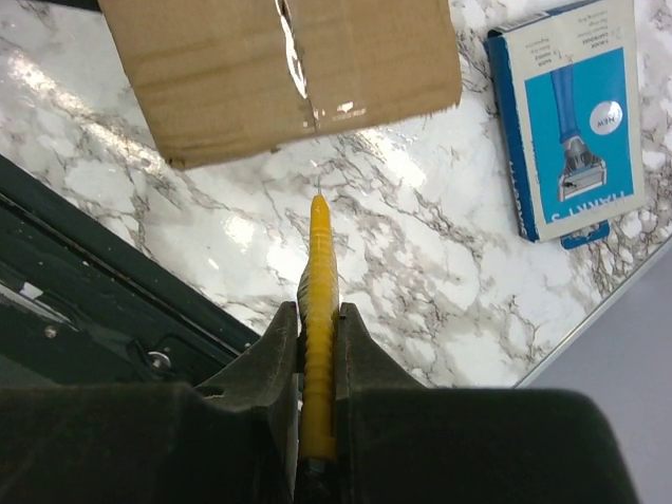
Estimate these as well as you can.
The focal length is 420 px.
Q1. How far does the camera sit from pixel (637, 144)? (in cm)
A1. Approx. 37.4 centimeters

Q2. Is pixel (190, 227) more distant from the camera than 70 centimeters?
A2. No

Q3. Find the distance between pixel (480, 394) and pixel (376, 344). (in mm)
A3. Approx. 67 millimeters

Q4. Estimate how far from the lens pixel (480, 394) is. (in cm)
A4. Approx. 3.4 centimeters

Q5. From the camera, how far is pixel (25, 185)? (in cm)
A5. Approx. 34.9 centimeters

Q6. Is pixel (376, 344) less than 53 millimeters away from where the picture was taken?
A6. No

